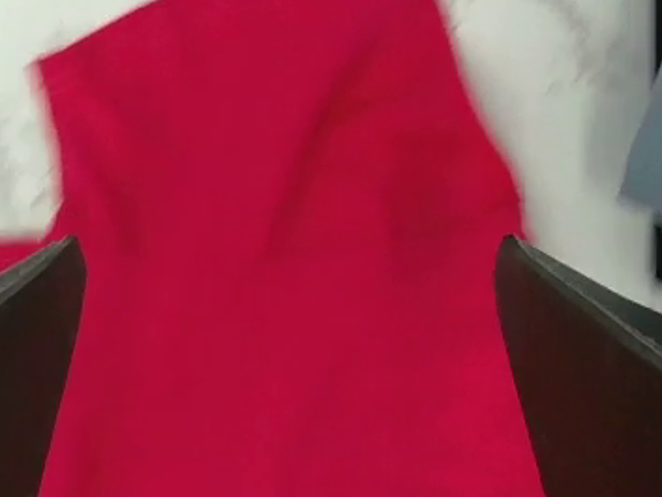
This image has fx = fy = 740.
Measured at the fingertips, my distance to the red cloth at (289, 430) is 17 cm.
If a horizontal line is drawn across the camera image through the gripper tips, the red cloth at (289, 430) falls below it.
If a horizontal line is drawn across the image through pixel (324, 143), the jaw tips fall below it.
